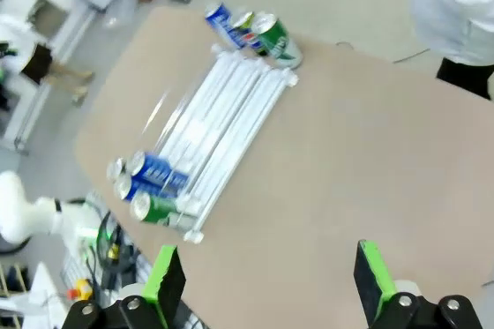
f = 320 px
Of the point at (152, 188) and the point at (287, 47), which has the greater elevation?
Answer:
the point at (152, 188)
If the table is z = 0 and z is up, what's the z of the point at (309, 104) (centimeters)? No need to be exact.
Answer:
0cm
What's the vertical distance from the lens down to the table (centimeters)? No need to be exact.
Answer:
51cm
